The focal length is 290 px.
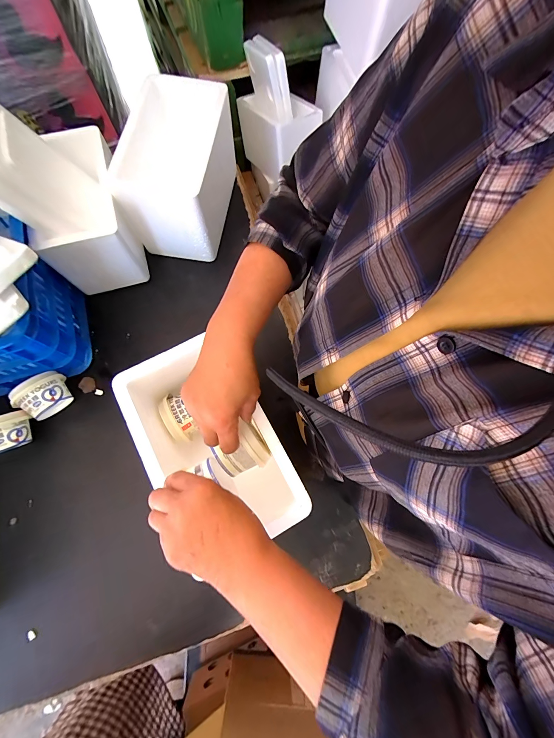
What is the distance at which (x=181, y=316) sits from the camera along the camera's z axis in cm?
65.3

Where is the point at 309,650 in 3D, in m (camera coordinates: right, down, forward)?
(0.024, 0.213, 0.221)

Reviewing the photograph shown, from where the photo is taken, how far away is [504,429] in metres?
0.163

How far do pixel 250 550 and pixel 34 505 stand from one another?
50.2cm

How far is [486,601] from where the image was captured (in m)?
0.185

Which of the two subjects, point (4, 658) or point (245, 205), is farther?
point (245, 205)

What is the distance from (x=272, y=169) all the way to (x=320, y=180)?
1.954ft

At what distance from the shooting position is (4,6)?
56.6 cm

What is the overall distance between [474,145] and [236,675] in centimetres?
84.0

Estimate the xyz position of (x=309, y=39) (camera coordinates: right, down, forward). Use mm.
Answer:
(75, -773, 684)

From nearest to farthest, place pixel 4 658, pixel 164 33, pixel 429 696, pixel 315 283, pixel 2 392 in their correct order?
1. pixel 429 696
2. pixel 315 283
3. pixel 4 658
4. pixel 2 392
5. pixel 164 33

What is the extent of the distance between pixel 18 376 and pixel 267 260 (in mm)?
512

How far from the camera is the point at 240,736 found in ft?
1.454

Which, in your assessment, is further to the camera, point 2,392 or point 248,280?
point 2,392

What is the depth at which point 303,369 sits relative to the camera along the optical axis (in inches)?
13.07

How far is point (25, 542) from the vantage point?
20.28 inches

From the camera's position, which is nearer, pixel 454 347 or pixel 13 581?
pixel 454 347

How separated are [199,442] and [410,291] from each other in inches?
16.53

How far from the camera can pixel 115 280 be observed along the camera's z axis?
0.608 m

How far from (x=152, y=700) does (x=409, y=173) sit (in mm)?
1142

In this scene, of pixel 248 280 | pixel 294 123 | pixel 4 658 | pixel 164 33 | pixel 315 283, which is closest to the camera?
pixel 248 280

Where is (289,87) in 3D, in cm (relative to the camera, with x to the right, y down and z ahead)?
(2.9, -64.3, 66.7)
